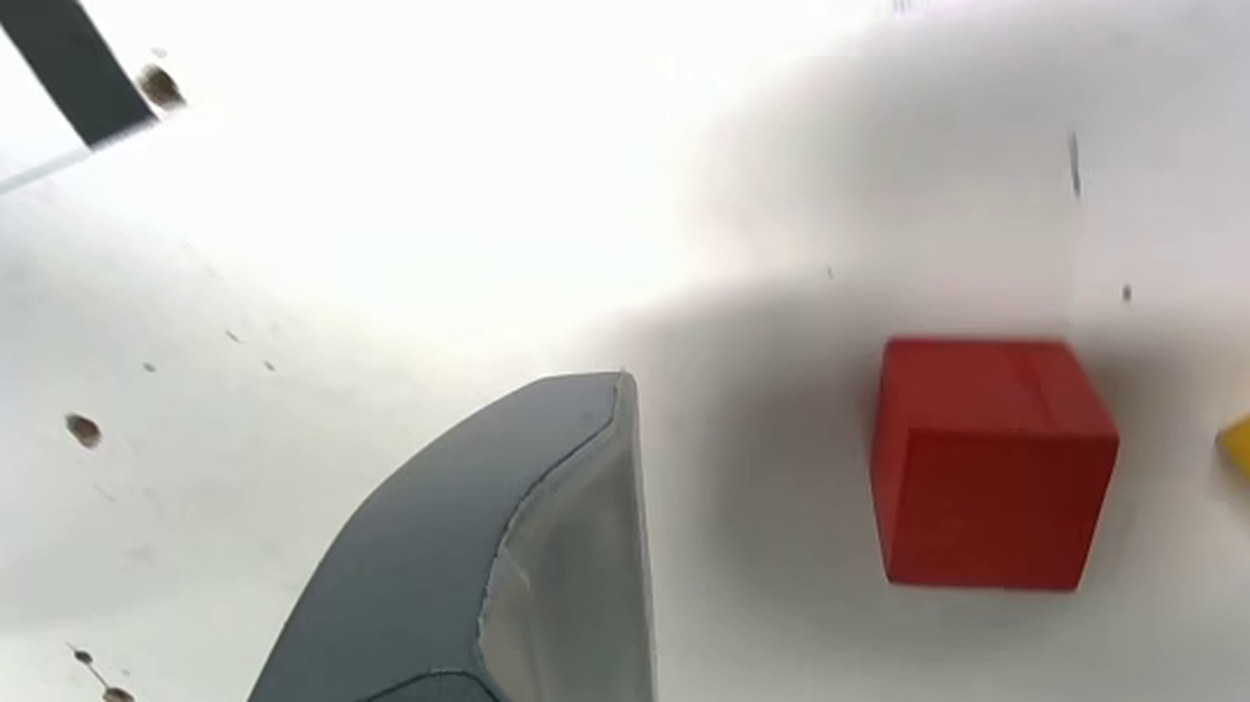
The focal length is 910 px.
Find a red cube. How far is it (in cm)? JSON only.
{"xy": [995, 435], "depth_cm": 17.2}
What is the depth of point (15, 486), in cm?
26.6
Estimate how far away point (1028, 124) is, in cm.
17.7
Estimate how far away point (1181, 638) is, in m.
0.245
